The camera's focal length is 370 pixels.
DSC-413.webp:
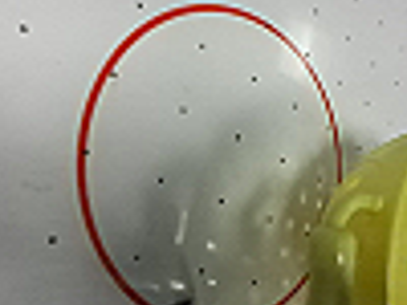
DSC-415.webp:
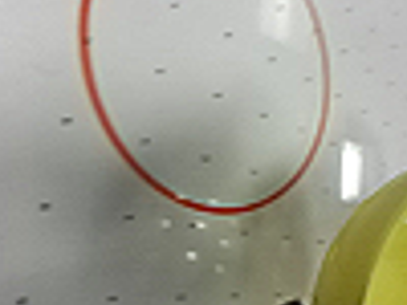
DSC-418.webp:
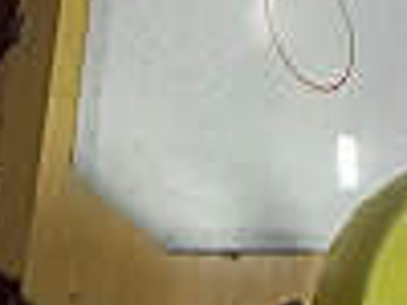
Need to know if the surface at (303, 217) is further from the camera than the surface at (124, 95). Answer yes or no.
Yes.
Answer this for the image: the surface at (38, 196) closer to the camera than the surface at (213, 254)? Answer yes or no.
Yes.
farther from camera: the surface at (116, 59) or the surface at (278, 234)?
The surface at (278, 234).
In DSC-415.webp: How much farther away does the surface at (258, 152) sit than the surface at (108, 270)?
38 mm.
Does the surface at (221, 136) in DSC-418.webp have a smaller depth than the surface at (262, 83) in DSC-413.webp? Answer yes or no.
No.
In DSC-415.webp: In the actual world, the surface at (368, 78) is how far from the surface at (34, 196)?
185 mm.
